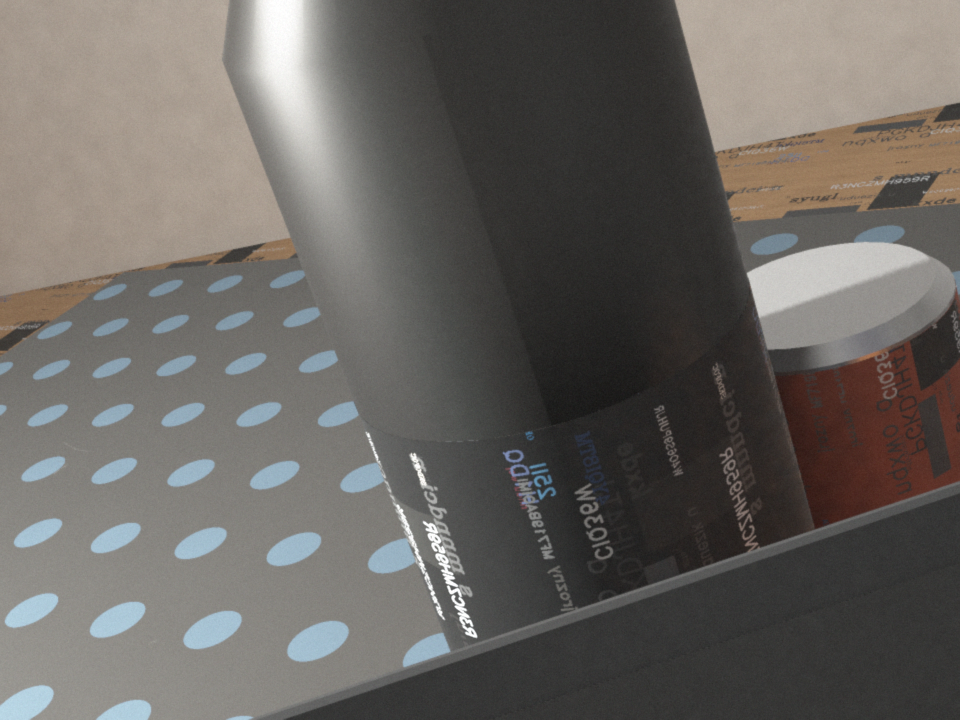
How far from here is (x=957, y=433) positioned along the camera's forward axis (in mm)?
379

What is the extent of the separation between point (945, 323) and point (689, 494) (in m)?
0.101

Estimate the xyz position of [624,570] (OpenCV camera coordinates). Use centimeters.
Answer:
(2.9, 4.2, 30.8)

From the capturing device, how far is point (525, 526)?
30.6cm

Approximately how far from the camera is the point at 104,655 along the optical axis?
0.592 meters

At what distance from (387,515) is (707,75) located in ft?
8.123

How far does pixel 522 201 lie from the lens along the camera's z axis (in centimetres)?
27.7

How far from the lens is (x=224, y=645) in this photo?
57.1cm

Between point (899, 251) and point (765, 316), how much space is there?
4.1 cm

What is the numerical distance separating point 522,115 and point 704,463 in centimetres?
8.1

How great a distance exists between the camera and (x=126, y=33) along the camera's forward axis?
328.9 cm

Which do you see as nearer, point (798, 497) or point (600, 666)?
point (600, 666)

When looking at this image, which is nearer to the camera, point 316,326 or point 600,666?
point 600,666

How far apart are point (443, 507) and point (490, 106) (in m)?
0.086

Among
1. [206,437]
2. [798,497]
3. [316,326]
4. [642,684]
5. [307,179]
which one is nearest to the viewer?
[642,684]

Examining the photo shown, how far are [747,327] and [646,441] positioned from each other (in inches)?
1.39

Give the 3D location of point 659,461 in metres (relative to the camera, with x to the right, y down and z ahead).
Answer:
(0.035, 0.020, 0.302)

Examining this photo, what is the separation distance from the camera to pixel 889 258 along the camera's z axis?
0.396 meters

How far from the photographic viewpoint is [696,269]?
0.979ft

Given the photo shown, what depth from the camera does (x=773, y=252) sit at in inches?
29.13

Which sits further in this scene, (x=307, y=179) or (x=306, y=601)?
(x=306, y=601)

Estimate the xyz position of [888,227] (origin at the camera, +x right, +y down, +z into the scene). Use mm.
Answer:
(190, -62, 724)

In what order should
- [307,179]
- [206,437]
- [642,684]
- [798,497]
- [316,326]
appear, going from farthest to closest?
[316,326], [206,437], [798,497], [307,179], [642,684]
